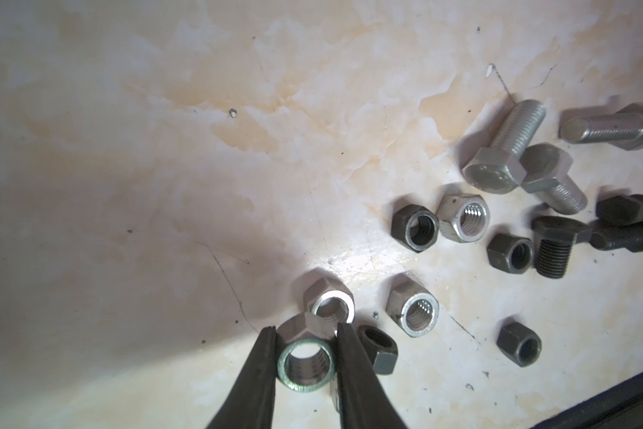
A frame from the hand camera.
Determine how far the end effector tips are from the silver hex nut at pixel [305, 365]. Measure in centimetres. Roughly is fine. 1 cm.
